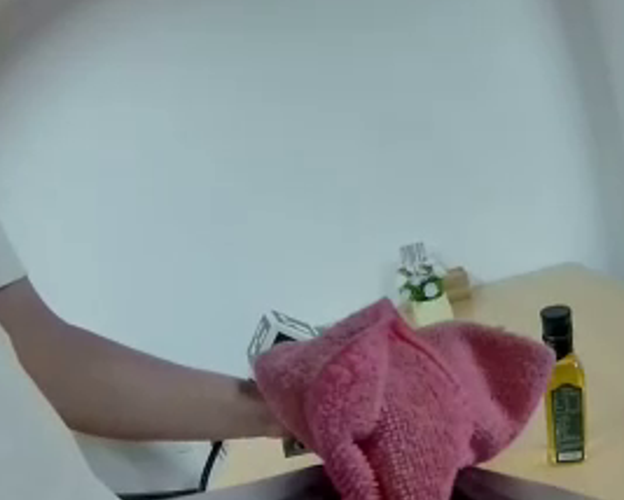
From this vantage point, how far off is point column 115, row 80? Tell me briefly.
Point column 115, row 80 sits about 1.298 m away.
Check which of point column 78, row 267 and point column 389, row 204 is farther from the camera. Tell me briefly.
That would be point column 78, row 267.
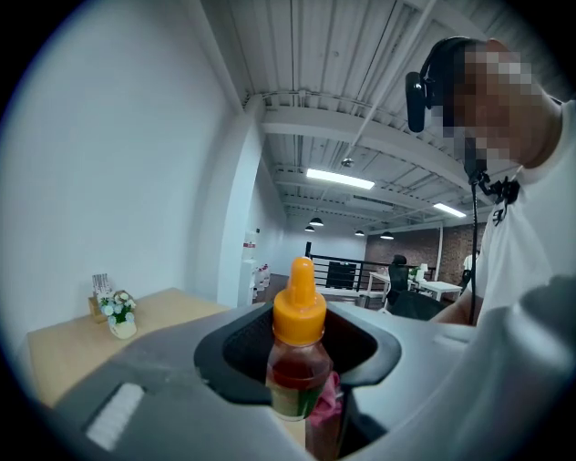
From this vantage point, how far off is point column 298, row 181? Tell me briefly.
Point column 298, row 181 sits about 3.191 m away.
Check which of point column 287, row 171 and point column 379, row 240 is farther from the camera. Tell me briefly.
That would be point column 379, row 240.
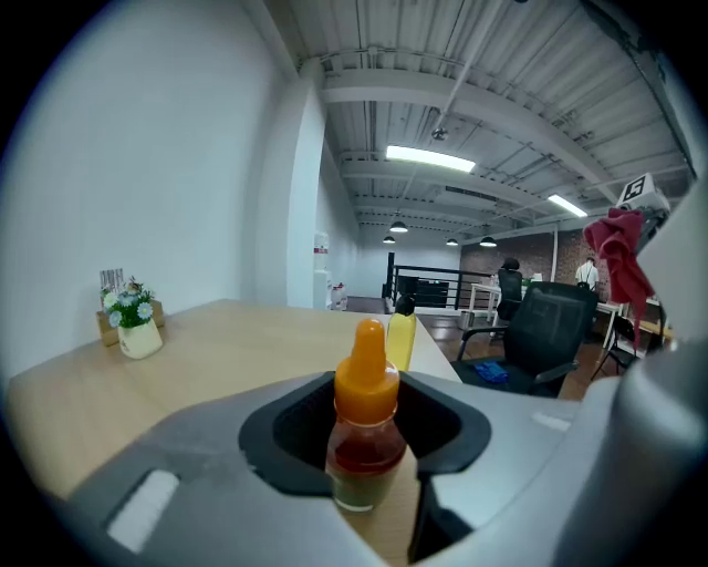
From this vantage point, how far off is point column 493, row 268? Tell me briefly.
Point column 493, row 268 sits about 4.163 m away.
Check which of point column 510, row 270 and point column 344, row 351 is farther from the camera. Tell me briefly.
That would be point column 510, row 270.
